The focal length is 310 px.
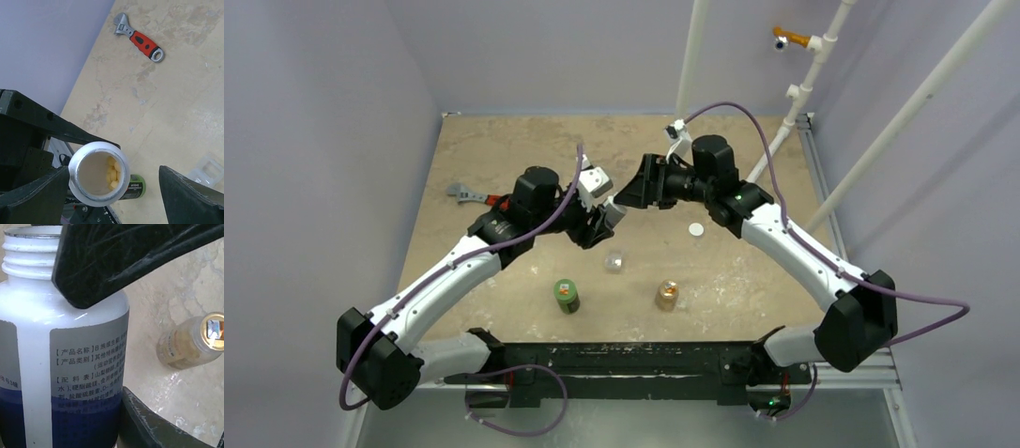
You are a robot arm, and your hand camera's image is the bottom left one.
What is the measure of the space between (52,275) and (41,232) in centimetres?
2.3

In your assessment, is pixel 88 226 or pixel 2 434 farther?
pixel 2 434

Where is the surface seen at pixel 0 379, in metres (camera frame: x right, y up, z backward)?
(-0.038, -0.015, -0.102)

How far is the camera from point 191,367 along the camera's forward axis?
362 mm

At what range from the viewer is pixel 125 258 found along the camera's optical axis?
78 millimetres

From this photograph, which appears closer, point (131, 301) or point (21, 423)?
point (21, 423)

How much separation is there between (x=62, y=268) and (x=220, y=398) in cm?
35.7

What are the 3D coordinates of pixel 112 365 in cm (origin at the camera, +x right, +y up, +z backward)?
(0.0, -1.0, -10.3)

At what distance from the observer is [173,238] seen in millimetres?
77

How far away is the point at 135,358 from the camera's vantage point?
379mm

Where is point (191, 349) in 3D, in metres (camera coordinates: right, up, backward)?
(0.078, -0.014, -0.320)

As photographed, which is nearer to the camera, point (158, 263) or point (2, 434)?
point (158, 263)

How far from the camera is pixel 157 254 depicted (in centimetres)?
7.8

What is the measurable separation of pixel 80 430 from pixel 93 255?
5.9 centimetres

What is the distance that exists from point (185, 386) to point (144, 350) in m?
0.07

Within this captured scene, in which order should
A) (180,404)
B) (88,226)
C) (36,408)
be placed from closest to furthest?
1. (88,226)
2. (36,408)
3. (180,404)

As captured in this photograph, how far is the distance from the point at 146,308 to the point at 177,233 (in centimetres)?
32.4

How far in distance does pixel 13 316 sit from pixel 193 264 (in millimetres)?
379

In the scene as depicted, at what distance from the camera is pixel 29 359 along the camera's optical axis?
0.09 metres

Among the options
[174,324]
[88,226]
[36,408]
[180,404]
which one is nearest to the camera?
[88,226]

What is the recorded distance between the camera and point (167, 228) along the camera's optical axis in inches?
2.98

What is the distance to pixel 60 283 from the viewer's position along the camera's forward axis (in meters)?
0.08

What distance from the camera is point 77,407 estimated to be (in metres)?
0.10
